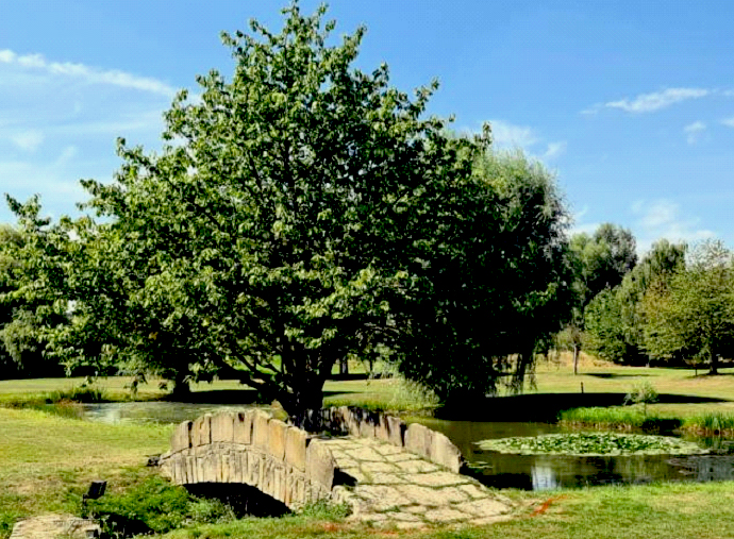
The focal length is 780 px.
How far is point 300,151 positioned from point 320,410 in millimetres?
7072

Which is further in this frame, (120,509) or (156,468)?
(156,468)

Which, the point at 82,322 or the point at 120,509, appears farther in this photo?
the point at 82,322

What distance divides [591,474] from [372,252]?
11030 mm

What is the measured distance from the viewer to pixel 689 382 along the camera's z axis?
55667 mm

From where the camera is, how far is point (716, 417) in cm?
3468

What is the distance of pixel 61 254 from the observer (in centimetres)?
2169

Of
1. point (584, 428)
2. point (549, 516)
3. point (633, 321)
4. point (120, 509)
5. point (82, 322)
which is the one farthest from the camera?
point (633, 321)

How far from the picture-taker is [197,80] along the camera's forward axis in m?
22.3

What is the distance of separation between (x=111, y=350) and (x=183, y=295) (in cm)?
438

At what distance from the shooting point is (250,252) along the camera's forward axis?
2085 cm

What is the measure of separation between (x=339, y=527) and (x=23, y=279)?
14269 mm

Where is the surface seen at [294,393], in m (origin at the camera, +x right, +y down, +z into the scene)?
(-2.15, 3.68, 23.17)

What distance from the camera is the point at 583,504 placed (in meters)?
13.5

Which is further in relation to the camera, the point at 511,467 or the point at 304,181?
the point at 511,467

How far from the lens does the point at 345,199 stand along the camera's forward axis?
69.9 feet

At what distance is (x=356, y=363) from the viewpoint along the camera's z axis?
27.2 metres

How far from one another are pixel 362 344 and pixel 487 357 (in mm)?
14870

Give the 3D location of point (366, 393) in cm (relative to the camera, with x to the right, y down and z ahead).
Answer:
(-4, 838, 5270)

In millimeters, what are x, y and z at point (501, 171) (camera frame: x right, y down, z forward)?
(7505, -5460, 43520)

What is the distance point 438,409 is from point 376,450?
27999 millimetres

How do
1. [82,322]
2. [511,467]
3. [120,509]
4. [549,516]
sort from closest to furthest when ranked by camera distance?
[549,516], [120,509], [82,322], [511,467]

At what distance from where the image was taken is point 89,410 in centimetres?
4773
